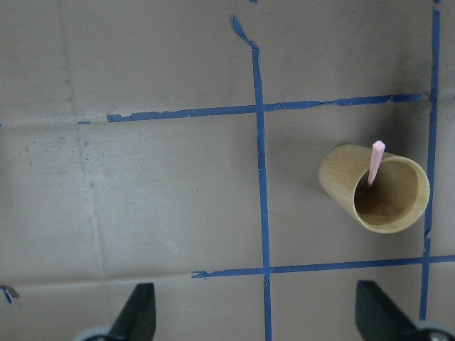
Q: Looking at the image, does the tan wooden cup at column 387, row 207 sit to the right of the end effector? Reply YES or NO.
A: YES.
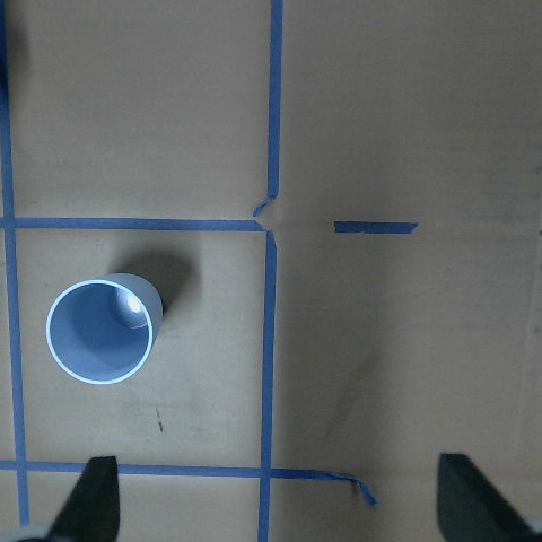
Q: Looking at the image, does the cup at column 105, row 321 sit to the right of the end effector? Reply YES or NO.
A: NO.
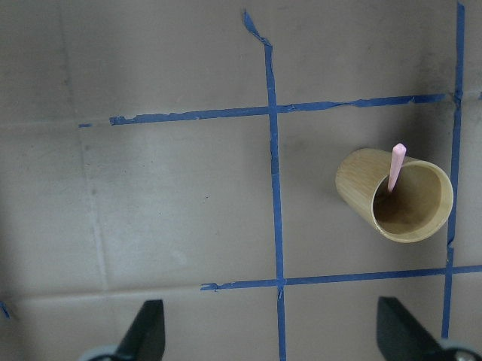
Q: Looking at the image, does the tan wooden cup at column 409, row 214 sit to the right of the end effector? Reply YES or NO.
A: YES.
